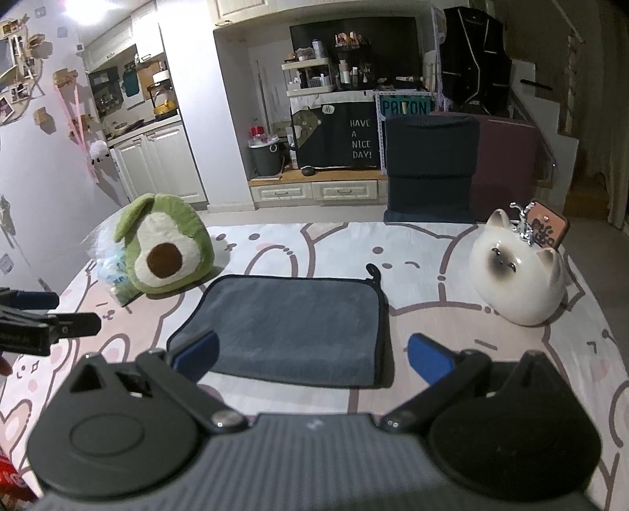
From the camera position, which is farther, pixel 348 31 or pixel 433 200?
pixel 348 31

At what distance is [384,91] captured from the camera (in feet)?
5.355

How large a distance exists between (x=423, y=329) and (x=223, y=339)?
11.10 inches

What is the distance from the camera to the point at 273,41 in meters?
1.813

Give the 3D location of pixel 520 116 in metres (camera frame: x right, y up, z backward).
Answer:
(1.395, 1.020, -1.408)

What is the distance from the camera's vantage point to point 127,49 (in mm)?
1613

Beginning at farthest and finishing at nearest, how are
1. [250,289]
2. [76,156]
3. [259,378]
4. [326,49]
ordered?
[326,49]
[76,156]
[250,289]
[259,378]

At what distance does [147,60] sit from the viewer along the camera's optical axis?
164.0cm

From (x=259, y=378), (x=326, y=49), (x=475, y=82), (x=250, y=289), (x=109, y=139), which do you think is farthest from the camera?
(x=109, y=139)

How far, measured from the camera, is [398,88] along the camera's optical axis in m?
1.732

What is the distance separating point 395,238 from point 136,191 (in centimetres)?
283.5

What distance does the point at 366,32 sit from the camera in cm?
163.7

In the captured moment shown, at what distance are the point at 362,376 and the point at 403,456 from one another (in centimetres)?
28.8

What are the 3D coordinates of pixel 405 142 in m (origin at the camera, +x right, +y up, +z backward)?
(0.350, 0.475, -1.009)

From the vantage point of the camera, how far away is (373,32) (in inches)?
64.10

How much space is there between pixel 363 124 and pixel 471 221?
1129 mm

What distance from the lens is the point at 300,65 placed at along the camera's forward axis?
65.32 inches

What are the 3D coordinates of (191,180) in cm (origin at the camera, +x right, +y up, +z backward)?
(-107.0, 75.8, -232.9)

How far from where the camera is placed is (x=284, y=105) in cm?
220.6

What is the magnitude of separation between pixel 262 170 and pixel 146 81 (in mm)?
1642

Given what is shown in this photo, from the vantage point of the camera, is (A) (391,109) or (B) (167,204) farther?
(A) (391,109)

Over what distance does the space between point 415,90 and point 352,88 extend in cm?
43.7

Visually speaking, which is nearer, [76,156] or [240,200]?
[76,156]
